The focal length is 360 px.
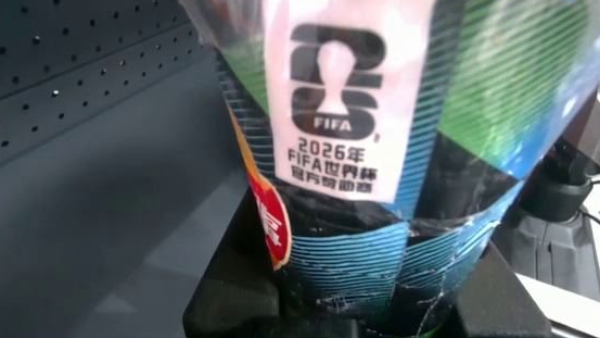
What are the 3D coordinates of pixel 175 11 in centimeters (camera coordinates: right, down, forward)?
(-13.9, -17.7, 40.0)

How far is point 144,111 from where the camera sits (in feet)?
1.235

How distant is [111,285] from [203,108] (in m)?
0.223

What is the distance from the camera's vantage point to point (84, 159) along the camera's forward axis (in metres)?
0.313

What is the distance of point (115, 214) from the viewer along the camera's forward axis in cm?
27.7

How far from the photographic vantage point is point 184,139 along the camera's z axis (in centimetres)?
36.2

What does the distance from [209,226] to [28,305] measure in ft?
0.402

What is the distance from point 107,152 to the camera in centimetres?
32.5

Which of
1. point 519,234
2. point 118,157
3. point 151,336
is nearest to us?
point 151,336

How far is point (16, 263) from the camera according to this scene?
233 mm

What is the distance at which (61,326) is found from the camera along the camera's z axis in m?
0.214

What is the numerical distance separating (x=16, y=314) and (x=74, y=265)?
0.038 meters

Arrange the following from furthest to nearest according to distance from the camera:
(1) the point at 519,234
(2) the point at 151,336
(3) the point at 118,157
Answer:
(1) the point at 519,234
(3) the point at 118,157
(2) the point at 151,336

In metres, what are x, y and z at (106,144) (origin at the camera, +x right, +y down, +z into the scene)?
(-0.178, -0.023, 0.332)

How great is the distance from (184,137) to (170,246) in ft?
0.428

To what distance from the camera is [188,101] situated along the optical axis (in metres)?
0.406

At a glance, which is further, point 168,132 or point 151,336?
point 168,132

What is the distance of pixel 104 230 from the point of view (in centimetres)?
26.5

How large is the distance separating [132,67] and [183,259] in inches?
9.06

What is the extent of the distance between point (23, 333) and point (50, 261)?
0.152 ft

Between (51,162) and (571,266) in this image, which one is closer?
(51,162)

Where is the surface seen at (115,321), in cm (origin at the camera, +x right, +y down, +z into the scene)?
(-11.4, 9.5, 22.3)

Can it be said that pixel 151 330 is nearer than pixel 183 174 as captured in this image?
Yes
